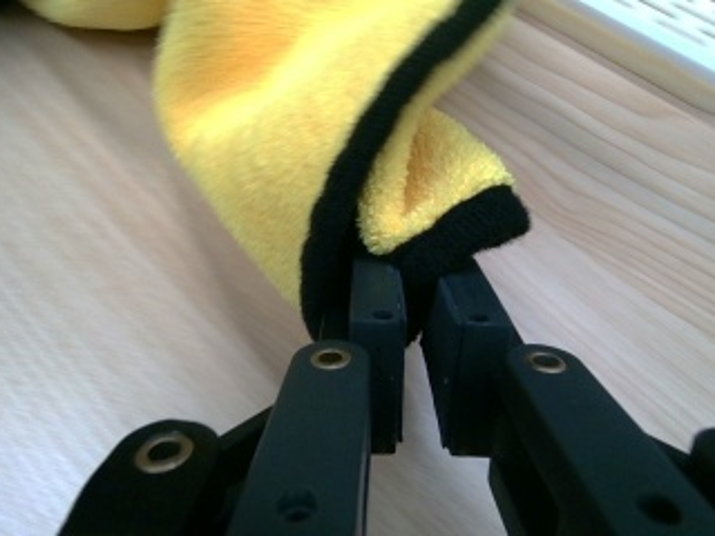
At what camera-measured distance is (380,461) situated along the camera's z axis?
0.109m

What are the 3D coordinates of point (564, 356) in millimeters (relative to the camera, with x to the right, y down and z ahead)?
(30, 13, 70)

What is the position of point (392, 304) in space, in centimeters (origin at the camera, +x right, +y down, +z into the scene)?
(0.6, 0.6, 7.9)

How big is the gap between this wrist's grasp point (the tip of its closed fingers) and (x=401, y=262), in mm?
21

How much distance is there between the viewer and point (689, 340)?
130 millimetres

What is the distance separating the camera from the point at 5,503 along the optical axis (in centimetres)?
9.9

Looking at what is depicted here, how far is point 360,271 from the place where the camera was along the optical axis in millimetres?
90

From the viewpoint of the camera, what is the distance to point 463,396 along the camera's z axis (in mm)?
76

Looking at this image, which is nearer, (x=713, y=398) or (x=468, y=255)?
(x=468, y=255)

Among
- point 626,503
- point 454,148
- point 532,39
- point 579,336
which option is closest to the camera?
point 626,503

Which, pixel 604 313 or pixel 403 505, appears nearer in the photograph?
pixel 403 505

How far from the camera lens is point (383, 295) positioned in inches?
3.21

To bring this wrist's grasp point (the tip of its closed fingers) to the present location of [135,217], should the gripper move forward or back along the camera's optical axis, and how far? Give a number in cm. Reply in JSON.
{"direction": "forward", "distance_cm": 2.6}

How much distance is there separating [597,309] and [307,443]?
108 millimetres

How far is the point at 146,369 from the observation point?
116 mm

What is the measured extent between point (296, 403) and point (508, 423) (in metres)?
0.033

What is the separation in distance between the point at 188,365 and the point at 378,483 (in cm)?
5.2

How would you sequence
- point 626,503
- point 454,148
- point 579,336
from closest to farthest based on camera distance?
point 626,503
point 454,148
point 579,336

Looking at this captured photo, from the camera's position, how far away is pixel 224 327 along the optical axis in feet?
0.402

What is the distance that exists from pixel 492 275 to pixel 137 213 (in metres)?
0.102

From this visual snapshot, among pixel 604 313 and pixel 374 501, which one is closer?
pixel 374 501

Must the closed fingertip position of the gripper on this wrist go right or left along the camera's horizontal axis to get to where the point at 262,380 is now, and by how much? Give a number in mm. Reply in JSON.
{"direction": "left", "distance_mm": 34}

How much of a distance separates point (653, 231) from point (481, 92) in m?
0.076

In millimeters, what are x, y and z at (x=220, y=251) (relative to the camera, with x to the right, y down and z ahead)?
(-38, -5, 134)

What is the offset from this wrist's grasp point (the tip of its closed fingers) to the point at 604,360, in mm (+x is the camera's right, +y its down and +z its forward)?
(53, 18, 13)

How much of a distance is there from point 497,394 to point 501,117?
0.405ft

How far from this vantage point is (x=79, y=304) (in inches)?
4.83
